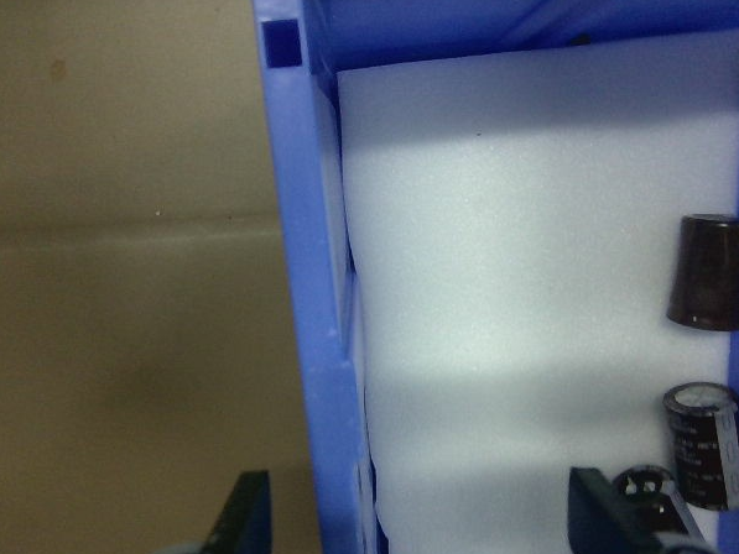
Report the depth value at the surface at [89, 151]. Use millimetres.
About 268 millimeters
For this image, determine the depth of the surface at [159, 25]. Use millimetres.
About 254 millimeters
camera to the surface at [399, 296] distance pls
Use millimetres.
About 266 millimeters
